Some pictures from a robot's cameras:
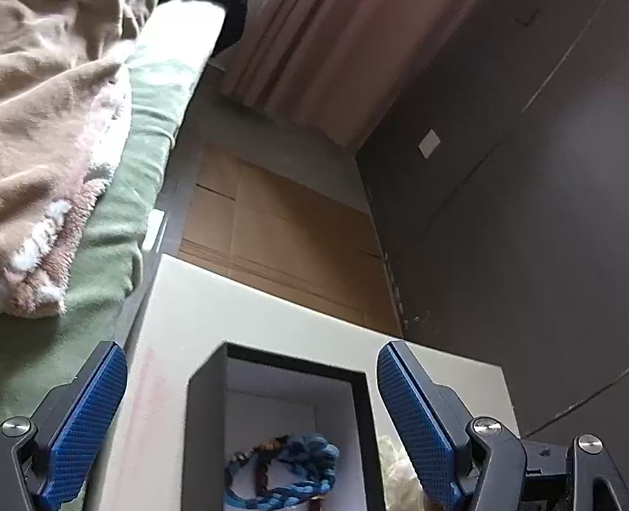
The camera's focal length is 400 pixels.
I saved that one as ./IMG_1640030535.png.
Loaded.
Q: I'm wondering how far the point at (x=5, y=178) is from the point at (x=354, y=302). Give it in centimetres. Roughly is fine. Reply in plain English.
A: That's roughly 100 centimeters.
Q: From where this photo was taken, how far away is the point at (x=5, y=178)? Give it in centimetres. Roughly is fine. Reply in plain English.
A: I'd say 20 centimeters.
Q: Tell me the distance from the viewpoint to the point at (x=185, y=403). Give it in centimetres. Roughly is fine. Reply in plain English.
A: Estimated at 23 centimeters.
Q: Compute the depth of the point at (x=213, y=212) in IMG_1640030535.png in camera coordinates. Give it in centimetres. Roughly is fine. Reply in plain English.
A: About 105 centimeters from the camera.
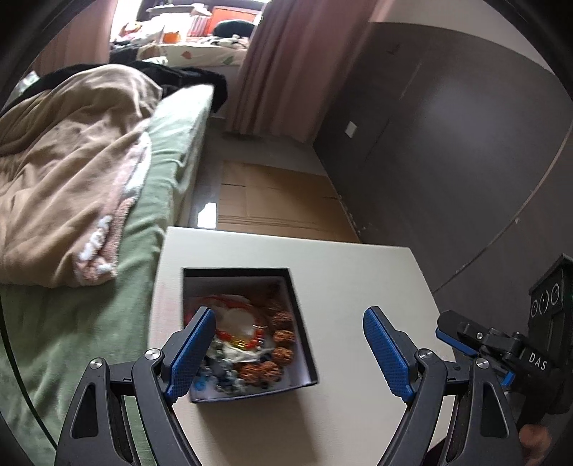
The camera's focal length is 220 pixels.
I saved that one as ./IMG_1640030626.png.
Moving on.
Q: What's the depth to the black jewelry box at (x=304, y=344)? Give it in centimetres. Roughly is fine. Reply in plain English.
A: Roughly 18 centimeters from the viewpoint.
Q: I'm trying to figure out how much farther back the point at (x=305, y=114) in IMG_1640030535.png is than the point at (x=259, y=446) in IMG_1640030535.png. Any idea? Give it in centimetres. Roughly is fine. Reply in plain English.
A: It's 133 centimeters farther away.
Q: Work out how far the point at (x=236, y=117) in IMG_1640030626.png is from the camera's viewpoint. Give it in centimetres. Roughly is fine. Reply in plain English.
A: Maybe 125 centimeters.
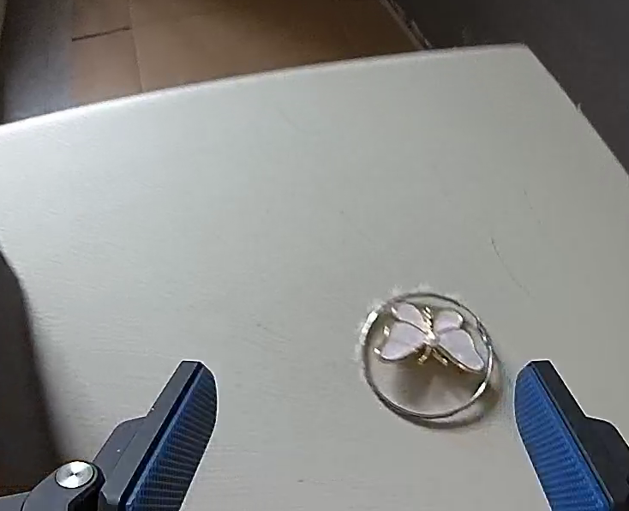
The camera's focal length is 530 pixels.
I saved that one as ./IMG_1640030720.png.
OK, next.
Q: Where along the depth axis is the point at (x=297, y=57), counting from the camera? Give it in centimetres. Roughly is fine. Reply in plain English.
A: Estimated at 94 centimeters.
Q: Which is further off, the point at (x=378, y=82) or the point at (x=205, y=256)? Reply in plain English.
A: It would be the point at (x=378, y=82).
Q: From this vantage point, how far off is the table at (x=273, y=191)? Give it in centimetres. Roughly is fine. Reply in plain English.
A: It's roughly 22 centimeters from the lens.
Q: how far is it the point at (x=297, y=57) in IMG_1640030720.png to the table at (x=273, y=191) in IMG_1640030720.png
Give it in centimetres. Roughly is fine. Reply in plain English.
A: Estimated: 79 centimeters.
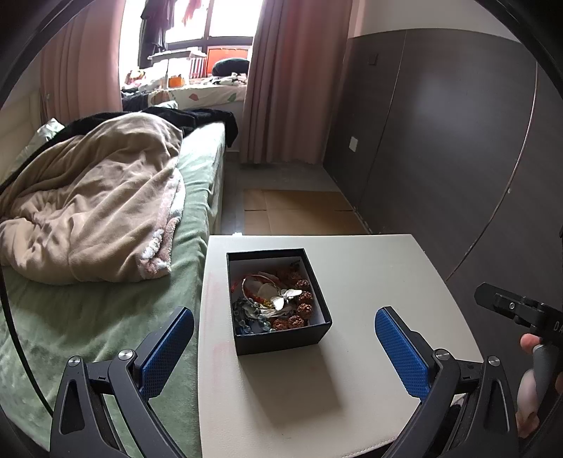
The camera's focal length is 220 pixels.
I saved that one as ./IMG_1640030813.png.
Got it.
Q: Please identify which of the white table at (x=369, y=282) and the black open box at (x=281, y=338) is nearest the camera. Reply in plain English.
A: The black open box is in front.
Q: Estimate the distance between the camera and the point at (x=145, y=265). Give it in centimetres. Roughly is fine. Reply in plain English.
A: 26 centimeters from the camera.
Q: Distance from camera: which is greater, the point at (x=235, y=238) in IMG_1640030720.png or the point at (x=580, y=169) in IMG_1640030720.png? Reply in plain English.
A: It would be the point at (x=580, y=169) in IMG_1640030720.png.
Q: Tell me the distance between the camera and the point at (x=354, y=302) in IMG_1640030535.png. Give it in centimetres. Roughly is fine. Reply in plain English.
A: The point at (x=354, y=302) in IMG_1640030535.png sits about 113 centimeters away.
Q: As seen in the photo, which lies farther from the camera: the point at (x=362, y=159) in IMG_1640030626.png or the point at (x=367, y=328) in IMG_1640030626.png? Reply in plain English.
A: The point at (x=362, y=159) in IMG_1640030626.png.
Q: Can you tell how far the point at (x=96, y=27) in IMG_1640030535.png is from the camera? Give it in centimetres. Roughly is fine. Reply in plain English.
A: The camera is 35 centimeters from the point at (x=96, y=27) in IMG_1640030535.png.
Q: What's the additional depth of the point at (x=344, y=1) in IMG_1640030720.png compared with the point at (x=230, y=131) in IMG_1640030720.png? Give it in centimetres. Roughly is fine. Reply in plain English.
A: Around 82 centimeters deeper.
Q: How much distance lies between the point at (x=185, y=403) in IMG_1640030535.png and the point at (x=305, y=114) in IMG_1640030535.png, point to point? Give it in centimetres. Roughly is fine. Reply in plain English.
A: 150 centimeters
